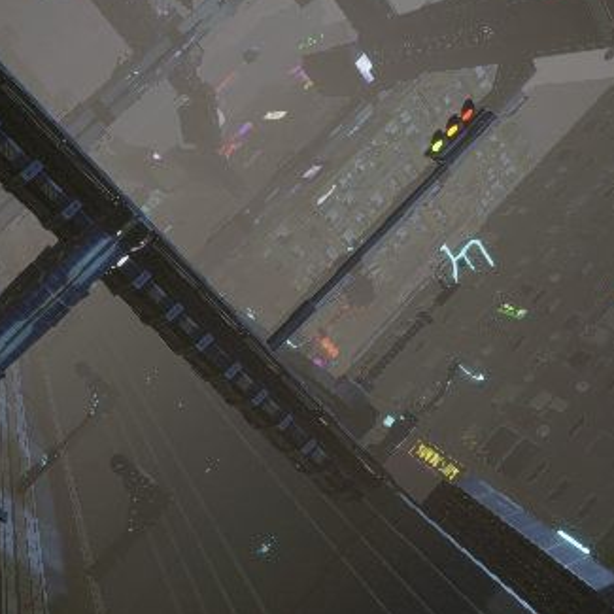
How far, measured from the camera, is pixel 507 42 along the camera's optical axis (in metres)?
43.2

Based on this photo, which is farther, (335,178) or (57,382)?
(335,178)

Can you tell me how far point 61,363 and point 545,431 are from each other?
121 ft

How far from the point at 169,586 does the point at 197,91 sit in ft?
176

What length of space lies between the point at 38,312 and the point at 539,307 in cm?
2995

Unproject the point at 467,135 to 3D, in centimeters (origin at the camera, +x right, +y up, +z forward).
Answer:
(492, 545, 1947)

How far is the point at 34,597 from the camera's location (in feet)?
67.9

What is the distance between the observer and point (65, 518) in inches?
1152

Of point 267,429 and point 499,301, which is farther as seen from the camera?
point 499,301

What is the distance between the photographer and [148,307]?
16.8m

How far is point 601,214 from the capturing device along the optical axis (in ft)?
127

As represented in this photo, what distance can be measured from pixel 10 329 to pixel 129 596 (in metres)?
15.8

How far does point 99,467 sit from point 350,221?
161 feet

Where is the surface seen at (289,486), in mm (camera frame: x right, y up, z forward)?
(-811, -6967, 24200)

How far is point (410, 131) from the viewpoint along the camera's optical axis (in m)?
76.4

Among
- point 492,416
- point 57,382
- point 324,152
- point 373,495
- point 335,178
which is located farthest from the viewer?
point 335,178

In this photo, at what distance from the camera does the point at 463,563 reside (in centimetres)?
1830

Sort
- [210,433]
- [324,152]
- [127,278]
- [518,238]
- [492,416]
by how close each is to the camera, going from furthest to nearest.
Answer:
[324,152] > [518,238] > [492,416] > [210,433] > [127,278]

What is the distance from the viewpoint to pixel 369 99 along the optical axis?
198 ft

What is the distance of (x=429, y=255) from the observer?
80.3 metres

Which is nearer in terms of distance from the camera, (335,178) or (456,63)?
(456,63)

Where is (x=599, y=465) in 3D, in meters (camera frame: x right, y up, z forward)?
(13.38, -7.27, 30.54)

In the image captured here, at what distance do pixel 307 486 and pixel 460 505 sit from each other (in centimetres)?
596
